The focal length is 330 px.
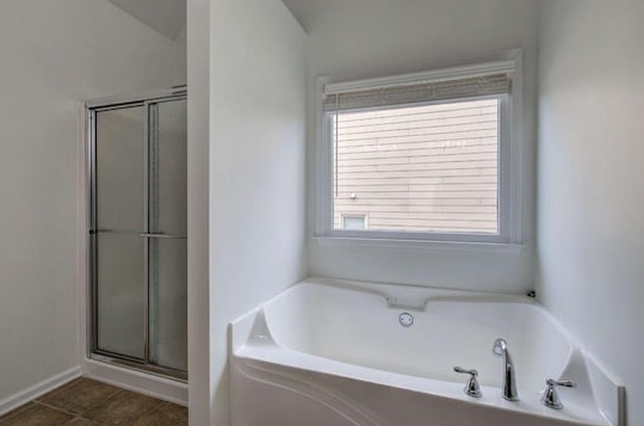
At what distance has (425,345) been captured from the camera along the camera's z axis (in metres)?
2.05

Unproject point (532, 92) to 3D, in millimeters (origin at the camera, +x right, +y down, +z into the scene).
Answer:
(1227, -707, 1940)

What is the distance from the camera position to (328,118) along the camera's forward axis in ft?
7.84

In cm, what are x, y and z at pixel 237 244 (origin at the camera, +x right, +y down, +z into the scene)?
(-41, 15, 159)

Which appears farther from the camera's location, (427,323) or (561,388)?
(427,323)

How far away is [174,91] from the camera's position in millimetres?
1882

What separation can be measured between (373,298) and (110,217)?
1.83 metres

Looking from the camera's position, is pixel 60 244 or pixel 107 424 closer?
pixel 107 424

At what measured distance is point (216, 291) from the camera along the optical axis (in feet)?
4.71

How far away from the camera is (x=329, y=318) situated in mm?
2253

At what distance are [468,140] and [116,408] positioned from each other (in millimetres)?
2595

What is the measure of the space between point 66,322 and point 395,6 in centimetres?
298

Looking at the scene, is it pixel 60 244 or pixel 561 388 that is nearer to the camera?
pixel 561 388

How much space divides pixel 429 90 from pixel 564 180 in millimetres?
979

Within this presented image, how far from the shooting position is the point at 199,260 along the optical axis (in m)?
1.41

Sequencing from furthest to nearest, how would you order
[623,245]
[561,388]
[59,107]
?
[59,107], [561,388], [623,245]

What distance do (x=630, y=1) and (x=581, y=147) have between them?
53 centimetres

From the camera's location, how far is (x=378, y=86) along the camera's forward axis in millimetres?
2225

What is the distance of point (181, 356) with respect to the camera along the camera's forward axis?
6.38 ft

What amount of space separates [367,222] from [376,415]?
4.13ft

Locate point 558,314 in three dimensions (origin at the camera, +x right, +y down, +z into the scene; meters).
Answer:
(1.14, 0.49, 1.64)

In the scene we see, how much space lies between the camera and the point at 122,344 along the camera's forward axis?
2.12 metres

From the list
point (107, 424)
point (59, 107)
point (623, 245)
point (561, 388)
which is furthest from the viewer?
point (59, 107)
